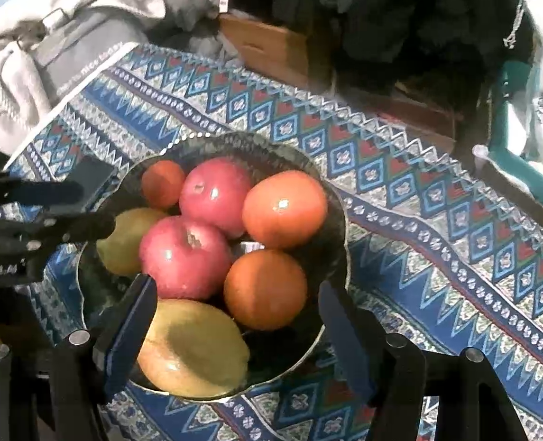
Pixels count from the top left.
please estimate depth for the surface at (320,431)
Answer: 17.6cm.
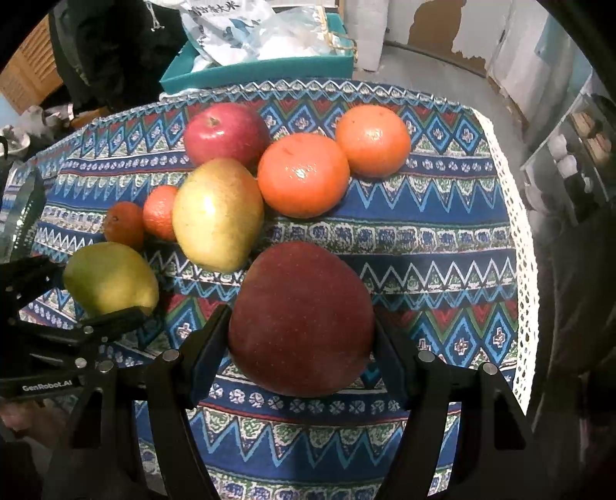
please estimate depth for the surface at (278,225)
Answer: 18.9cm.
